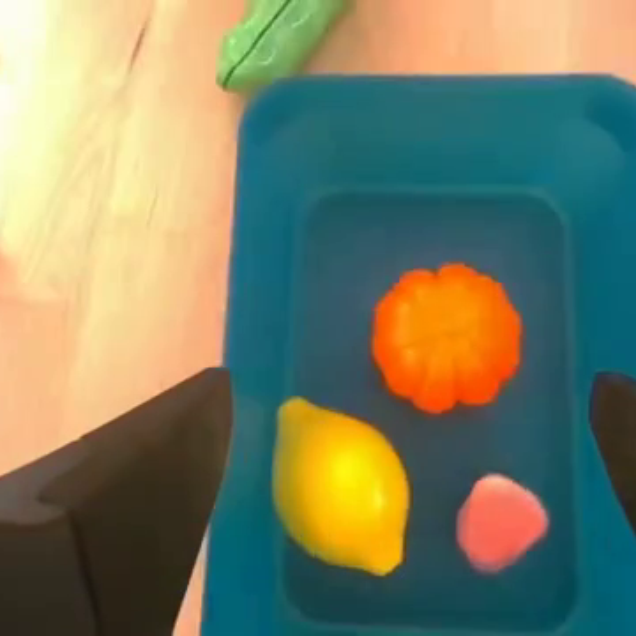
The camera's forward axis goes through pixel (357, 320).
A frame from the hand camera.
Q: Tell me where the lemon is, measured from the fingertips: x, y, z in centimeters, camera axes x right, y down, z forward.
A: (-1.4, 3.4, 6.9)
